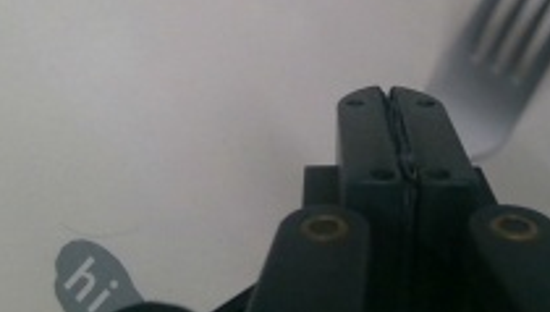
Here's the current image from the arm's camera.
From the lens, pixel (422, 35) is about 14 cm away.
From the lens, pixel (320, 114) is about 15 cm away.
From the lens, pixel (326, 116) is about 15 cm away.
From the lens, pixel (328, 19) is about 15 cm away.
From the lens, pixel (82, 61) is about 16 cm away.
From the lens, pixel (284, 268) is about 6 cm away.
